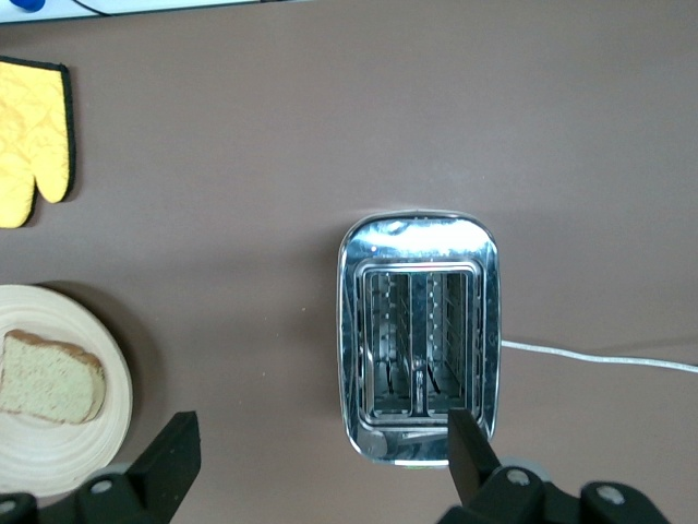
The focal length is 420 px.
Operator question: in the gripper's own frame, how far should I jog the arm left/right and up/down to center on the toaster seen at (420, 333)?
0.078 m to the right / 0.033 m down
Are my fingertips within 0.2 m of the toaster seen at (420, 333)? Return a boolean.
false
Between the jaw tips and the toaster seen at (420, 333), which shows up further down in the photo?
the jaw tips
